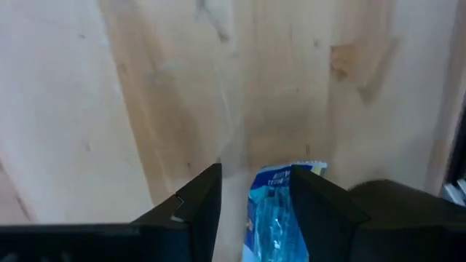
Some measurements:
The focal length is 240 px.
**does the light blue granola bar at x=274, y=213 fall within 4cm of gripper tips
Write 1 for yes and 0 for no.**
1

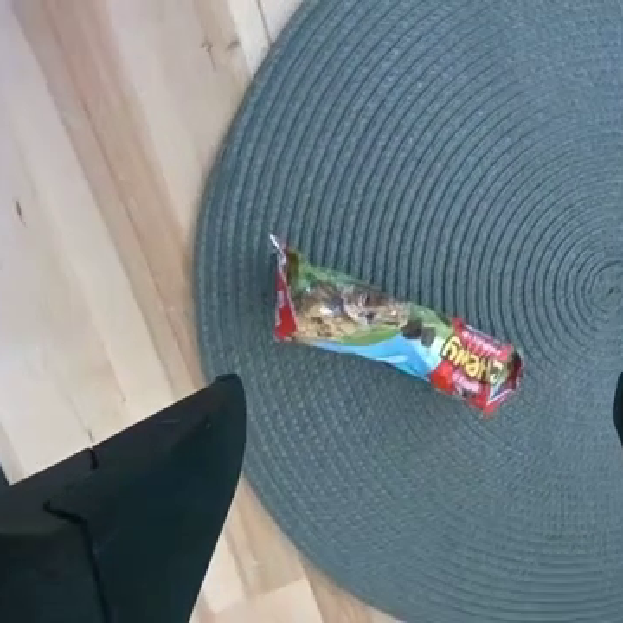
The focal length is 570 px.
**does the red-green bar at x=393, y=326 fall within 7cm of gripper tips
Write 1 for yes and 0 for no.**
0

